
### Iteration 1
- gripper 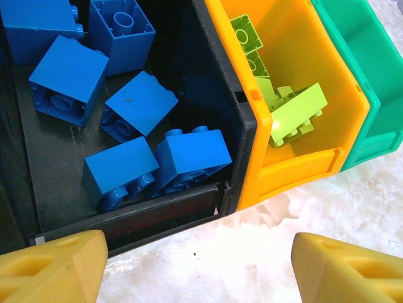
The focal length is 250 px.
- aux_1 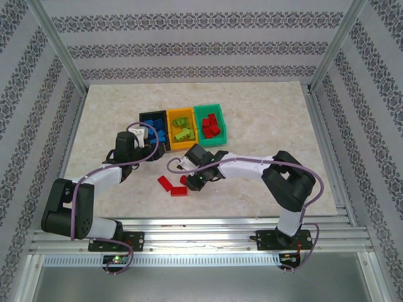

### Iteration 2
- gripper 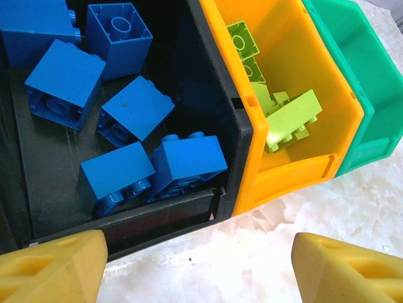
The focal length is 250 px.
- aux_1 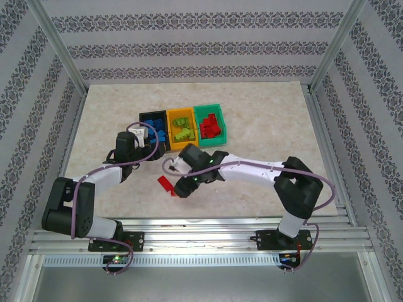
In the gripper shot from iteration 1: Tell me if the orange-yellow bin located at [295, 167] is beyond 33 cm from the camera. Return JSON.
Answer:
{"result": false}
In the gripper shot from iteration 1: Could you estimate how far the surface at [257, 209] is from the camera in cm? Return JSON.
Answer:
{"result_cm": 21}
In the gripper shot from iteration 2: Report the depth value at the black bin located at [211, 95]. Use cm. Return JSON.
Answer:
{"result_cm": 14}
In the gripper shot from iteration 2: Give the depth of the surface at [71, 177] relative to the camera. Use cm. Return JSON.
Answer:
{"result_cm": 15}
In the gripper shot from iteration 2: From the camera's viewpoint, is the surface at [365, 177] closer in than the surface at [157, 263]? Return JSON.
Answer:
{"result": false}
